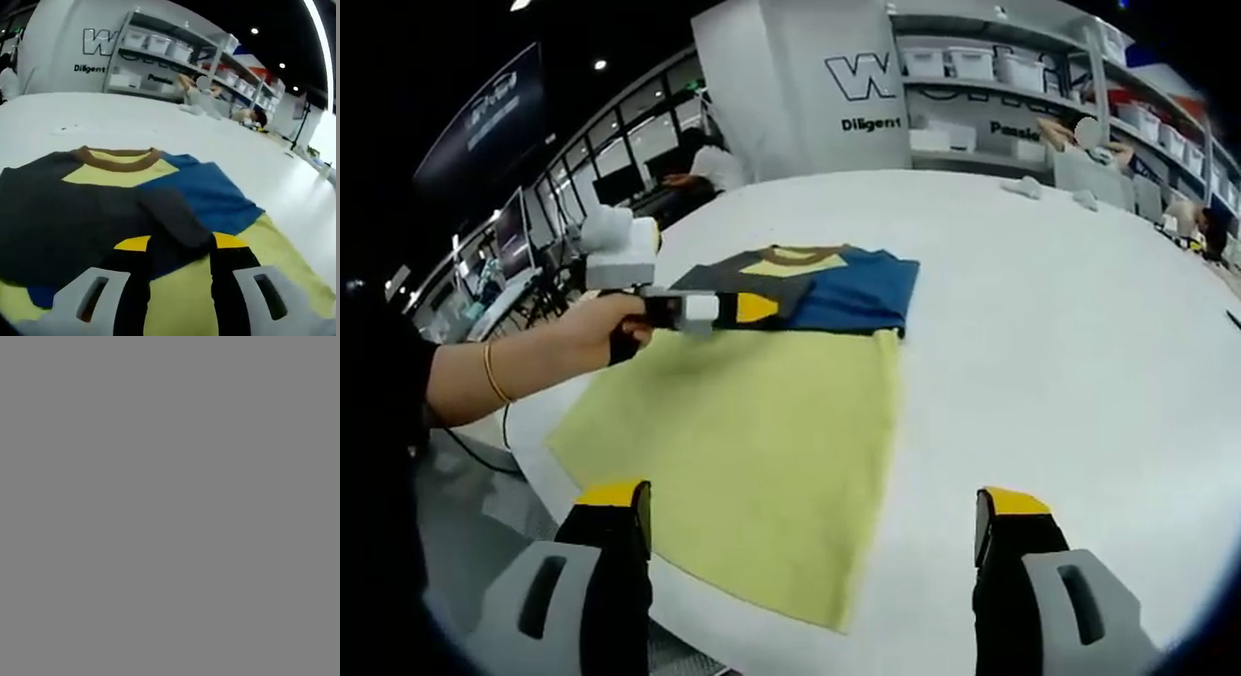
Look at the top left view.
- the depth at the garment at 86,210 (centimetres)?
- 12.4 centimetres
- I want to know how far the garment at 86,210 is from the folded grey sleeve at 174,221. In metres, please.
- 0.087 metres
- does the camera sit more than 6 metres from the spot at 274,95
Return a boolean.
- False
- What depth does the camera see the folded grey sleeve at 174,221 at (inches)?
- 5.6 inches
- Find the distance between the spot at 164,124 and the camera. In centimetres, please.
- 44.8 centimetres
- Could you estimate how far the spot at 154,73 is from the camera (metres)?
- 2.207 metres
